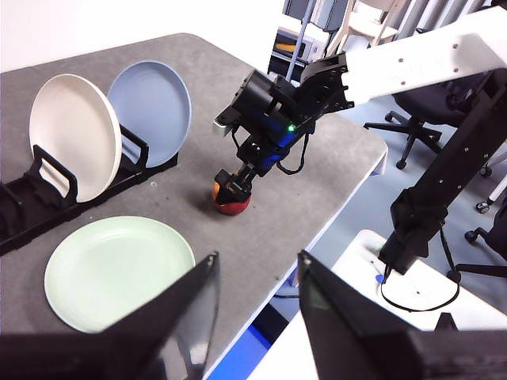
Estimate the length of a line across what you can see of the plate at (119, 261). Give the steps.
Physical span: about 19.7 cm
Edge pixels: (50, 305), (171, 228)
Span in the image = sqrt((171 - 50)^2 + (305 - 228)^2) = 143 px
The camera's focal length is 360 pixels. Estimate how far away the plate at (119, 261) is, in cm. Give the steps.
Depth = focal length * physical span / span in the image = 360 * 19.7 / 143 = 49.6 cm
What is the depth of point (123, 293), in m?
0.513
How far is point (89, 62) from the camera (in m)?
0.933
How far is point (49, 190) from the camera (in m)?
0.583
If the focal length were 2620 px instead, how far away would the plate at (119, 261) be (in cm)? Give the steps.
Depth = focal length * physical span / span in the image = 2620 * 19.7 / 143 = 360.9 cm
